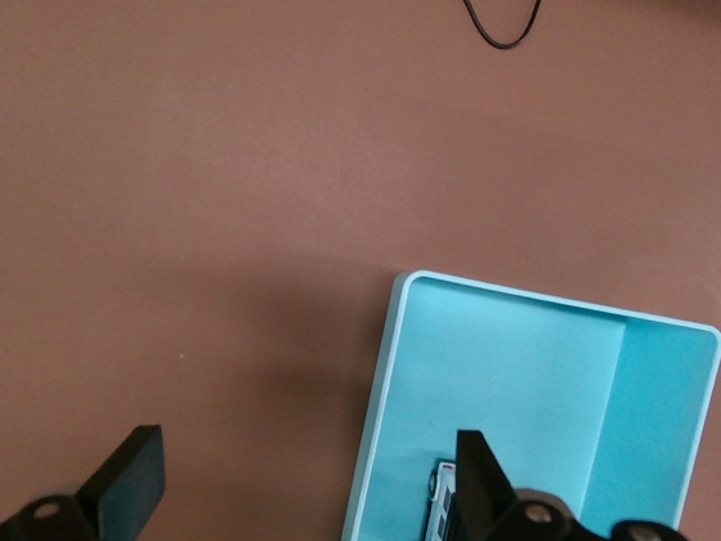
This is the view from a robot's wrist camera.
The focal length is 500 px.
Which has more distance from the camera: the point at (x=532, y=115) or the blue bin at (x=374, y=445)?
It's the point at (x=532, y=115).

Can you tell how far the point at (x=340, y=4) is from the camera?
It's about 0.426 m away.

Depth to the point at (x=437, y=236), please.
It's roughly 0.449 m from the lens.

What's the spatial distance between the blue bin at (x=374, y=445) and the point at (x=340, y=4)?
The distance is about 0.364 m.

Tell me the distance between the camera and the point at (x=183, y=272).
It's 0.433 m away.

